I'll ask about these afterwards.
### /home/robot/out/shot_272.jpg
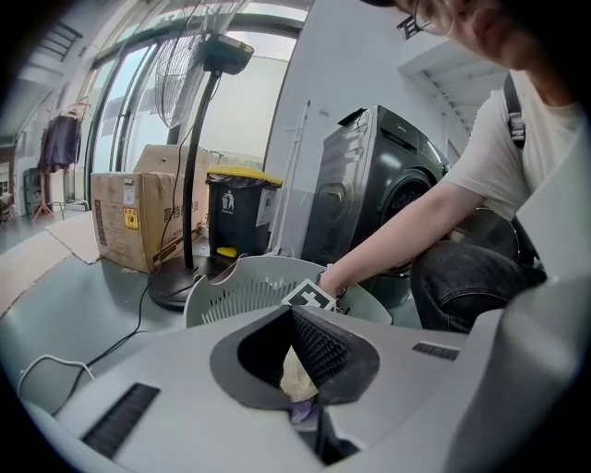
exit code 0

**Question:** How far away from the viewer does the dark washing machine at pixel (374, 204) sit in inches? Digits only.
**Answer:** 17

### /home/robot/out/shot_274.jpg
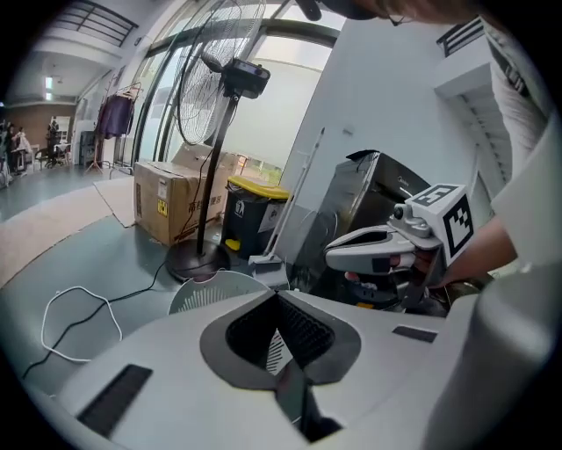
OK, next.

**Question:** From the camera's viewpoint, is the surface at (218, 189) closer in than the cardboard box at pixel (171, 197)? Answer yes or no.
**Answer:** No

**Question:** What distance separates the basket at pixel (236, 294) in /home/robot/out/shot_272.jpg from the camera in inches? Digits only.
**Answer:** 13

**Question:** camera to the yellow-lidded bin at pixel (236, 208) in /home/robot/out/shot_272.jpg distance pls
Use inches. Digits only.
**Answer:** 28

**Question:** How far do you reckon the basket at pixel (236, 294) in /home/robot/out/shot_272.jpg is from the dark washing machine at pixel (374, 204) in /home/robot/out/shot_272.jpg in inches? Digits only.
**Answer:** 19

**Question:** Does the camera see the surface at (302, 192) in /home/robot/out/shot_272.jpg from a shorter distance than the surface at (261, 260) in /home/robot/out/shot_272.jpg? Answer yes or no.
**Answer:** No

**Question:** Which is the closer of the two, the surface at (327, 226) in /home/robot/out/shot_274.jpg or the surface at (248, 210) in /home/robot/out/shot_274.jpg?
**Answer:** surface at (327, 226) in /home/robot/out/shot_274.jpg

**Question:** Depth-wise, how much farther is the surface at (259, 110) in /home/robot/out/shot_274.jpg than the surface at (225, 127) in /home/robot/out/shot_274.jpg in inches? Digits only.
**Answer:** 26

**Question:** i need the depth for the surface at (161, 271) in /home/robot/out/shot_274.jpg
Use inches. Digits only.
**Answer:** 23

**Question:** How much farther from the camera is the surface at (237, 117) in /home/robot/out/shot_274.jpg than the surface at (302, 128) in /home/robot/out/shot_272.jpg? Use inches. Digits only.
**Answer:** 24

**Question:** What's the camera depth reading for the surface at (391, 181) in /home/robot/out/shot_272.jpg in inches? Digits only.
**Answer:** 16

